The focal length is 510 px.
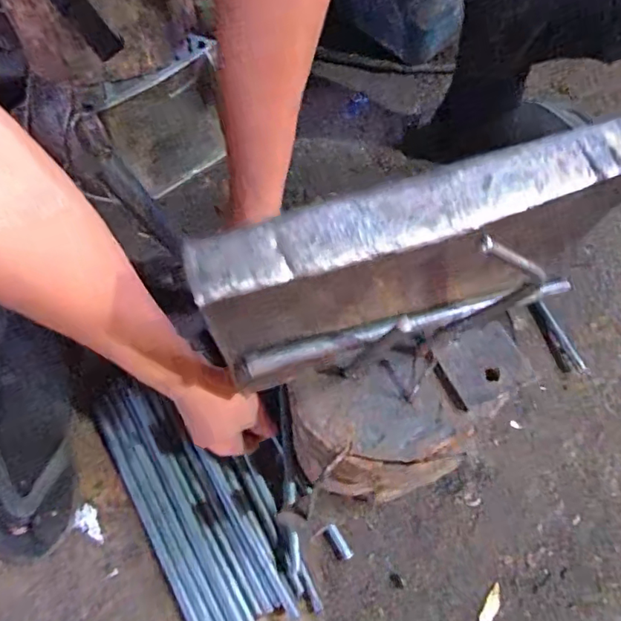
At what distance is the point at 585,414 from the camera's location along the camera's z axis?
23.34 inches

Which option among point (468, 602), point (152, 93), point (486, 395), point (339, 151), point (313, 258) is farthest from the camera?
point (339, 151)

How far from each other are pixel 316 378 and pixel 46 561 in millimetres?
387

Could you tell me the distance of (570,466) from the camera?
0.577 meters

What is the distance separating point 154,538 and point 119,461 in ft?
0.308

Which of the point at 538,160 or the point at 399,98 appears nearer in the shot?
the point at 538,160

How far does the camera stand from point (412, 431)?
1.319 feet

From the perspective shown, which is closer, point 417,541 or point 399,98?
point 417,541

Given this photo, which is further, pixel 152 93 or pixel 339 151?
pixel 339 151

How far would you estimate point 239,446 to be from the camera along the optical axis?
0.488 metres

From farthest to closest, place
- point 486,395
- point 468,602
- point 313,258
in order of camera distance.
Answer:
point 468,602, point 486,395, point 313,258

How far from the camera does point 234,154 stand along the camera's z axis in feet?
1.268

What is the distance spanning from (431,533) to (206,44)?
61.4 centimetres

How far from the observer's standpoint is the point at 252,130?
36.4 centimetres

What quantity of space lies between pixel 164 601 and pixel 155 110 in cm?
55.5

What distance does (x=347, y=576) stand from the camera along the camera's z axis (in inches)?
21.40

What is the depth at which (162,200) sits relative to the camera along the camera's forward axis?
708 millimetres

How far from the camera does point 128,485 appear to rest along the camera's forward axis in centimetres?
57.3

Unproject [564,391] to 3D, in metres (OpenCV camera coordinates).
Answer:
(0.298, 0.095, 0.599)

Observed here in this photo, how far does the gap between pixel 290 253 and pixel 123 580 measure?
0.463 m

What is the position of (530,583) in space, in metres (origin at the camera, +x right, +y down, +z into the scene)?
(0.232, 0.289, 0.539)

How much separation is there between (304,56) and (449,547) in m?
0.499

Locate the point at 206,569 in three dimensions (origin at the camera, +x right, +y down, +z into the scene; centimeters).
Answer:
(-11.1, 27.4, 54.0)
